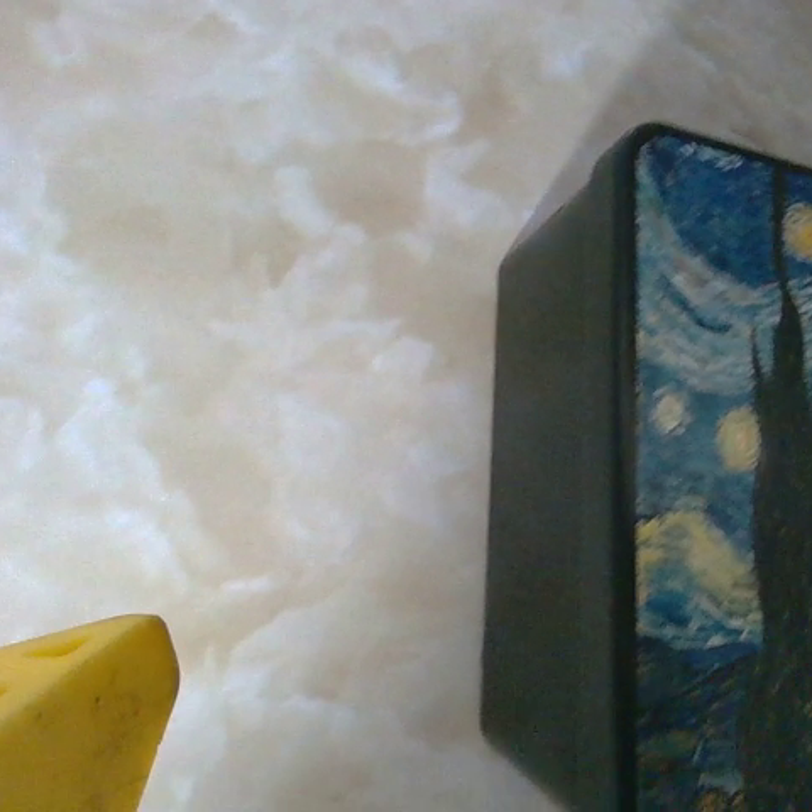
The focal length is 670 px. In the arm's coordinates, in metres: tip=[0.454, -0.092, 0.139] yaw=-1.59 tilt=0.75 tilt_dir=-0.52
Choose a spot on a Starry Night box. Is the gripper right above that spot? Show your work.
Starry Night box: pixel (772, 422)
Spot straight below the gripper: (338, 589)
Offset right in the picture: about 0.088 m
Offset up in the picture: about 0.045 m
Picture right, in the arm's axes = (cos(yaw), sin(yaw)) = (cos(-1.59), sin(-1.59)) = (-0.019, -1.000)
Picture up, in the arm's axes = (-sin(yaw), cos(yaw)) = (1.000, -0.019)
Move = offset right * picture right + offset up * picture up = 0.088 * (-0.019, -1.000) + 0.045 * (1.000, -0.019) = (0.043, -0.089) m
New position = tip + move = (0.454, -0.092) + (0.043, -0.089) = (0.497, -0.181) m
Length of the move = sqrt(0.043^2 + (-0.089)^2) = 0.099 m
Lined up (within 0.02 m)? 0.099 >= 0.02, so no
